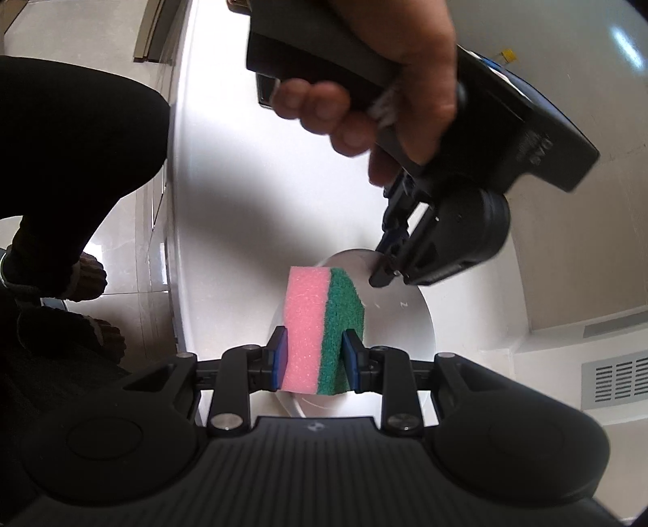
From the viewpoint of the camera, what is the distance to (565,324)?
446mm

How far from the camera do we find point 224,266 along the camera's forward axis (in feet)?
0.84

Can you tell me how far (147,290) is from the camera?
93.0 cm

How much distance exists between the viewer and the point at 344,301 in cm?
14.3

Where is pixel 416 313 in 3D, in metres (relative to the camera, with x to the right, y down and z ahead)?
(0.100, 0.050, 0.286)

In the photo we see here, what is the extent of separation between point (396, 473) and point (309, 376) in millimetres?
83

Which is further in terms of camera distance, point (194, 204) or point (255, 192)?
point (255, 192)

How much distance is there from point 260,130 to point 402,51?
9.81 inches

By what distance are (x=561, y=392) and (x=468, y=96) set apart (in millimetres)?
501

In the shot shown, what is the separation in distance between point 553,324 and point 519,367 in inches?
6.25

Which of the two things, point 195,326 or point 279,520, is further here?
point 195,326

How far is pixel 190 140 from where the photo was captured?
26.0 centimetres

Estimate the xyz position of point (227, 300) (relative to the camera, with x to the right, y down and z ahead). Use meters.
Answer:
(-0.075, 0.032, 0.249)

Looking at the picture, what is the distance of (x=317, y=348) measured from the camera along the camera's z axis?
0.13 m

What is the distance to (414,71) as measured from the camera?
9.1cm

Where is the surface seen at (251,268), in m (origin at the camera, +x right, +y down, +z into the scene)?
(-0.058, 0.006, 0.268)

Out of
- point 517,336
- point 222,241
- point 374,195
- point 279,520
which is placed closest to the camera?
point 279,520

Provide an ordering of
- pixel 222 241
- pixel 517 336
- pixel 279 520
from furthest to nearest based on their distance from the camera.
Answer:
pixel 517 336 > pixel 222 241 > pixel 279 520

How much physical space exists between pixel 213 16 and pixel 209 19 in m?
0.01

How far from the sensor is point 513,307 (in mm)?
539

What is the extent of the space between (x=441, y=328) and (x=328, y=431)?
401 mm

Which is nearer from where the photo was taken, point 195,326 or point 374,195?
point 195,326

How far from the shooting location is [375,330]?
0.28 metres
